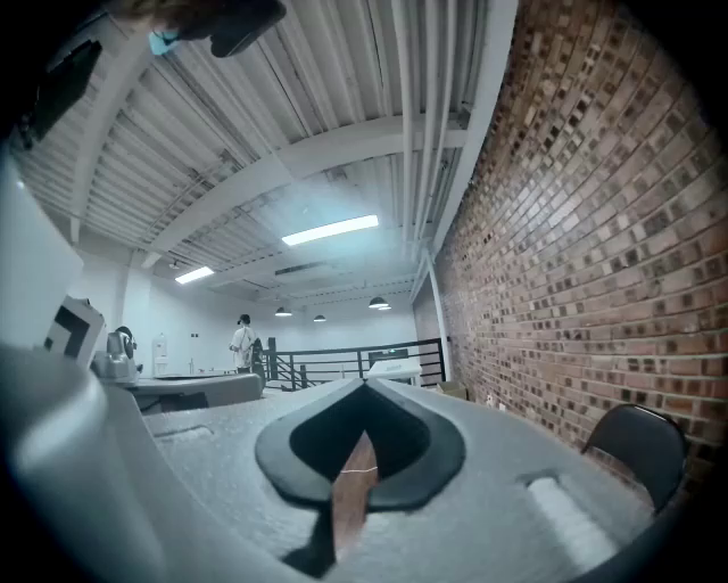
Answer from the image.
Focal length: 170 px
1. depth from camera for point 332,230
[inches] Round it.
75 in
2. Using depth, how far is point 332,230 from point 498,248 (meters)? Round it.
1.64 m
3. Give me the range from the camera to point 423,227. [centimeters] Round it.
240 cm
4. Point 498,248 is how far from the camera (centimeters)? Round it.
109 cm
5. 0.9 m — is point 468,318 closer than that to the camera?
no
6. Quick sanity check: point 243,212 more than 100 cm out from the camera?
yes
